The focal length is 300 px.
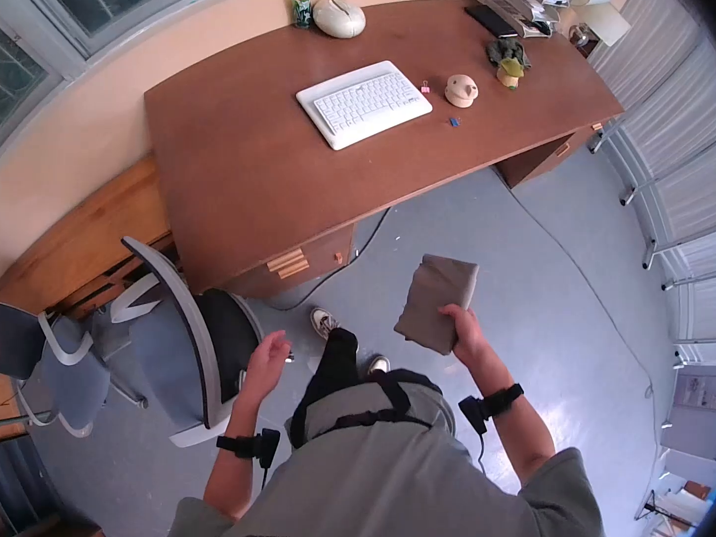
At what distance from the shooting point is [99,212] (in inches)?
36.07

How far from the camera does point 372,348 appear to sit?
4.622ft

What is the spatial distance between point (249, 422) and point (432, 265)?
1.461 feet

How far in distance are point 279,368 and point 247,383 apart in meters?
0.062

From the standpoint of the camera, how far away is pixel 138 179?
39.19 inches

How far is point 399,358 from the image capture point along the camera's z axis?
1394 millimetres

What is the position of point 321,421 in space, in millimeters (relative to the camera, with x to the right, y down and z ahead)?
(-56, 264, 474)

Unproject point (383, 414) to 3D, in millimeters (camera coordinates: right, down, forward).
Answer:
(46, 227, 435)

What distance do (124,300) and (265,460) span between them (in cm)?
77.3

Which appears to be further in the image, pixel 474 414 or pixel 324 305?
pixel 324 305

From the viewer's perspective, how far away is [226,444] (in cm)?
39.7

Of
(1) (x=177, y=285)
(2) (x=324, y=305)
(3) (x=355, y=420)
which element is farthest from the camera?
(2) (x=324, y=305)

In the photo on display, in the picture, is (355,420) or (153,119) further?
(153,119)

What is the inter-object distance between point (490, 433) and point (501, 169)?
1587mm

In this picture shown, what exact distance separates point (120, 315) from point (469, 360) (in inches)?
41.79

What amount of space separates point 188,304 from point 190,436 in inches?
23.15

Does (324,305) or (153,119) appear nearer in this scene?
(153,119)

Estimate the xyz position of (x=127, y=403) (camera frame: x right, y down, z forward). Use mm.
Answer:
(-1300, 802, 1244)

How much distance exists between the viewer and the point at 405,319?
59.1cm

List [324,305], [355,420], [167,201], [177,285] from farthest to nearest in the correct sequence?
[324,305], [167,201], [177,285], [355,420]

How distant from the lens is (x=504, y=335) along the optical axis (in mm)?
1382

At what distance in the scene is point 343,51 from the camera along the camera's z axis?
2.623 ft

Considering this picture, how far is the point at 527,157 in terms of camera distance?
1.433 metres
